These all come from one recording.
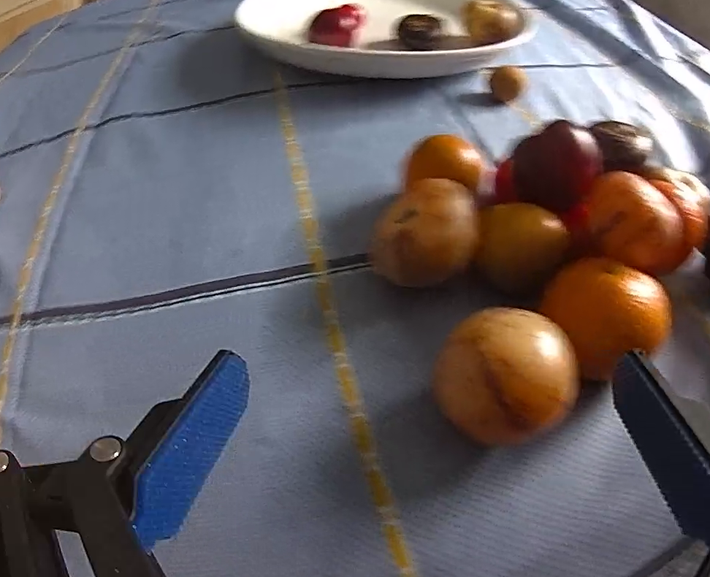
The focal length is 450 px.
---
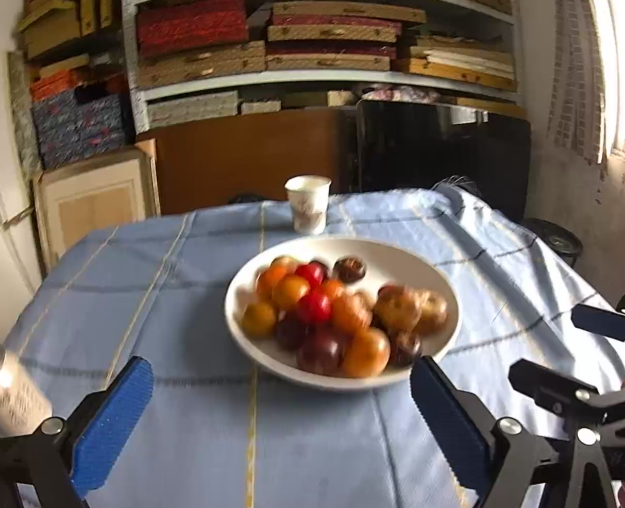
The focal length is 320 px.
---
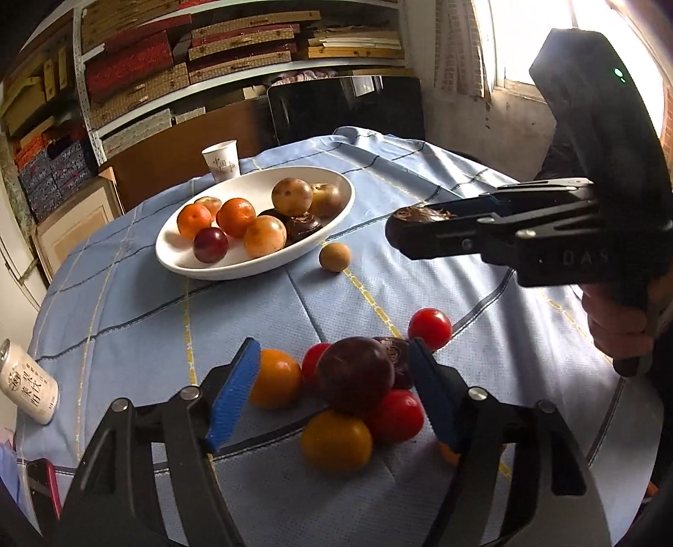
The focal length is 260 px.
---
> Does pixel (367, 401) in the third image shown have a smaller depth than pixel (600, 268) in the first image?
yep
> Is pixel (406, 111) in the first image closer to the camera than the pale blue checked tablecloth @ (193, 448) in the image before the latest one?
nope
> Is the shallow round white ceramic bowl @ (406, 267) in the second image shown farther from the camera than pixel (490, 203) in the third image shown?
yep
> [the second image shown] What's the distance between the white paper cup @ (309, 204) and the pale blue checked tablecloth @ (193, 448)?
about 39.7 cm
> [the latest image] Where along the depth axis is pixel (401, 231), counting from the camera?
about 13.2 cm
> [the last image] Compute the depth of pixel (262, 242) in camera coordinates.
about 22.5 cm
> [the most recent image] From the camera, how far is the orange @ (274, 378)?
about 13.6 cm
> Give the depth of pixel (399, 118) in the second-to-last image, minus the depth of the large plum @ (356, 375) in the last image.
109.8 cm
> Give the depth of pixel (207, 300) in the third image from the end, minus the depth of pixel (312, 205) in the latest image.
-9.4 cm
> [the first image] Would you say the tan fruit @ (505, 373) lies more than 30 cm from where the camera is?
nope
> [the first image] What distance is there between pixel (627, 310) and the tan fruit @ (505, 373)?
about 4.9 cm
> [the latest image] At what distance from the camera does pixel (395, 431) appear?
about 11.5 cm
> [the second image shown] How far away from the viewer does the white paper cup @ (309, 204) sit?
about 51.4 cm
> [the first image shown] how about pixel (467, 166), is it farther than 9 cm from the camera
yep
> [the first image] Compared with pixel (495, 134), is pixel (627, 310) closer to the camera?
yep
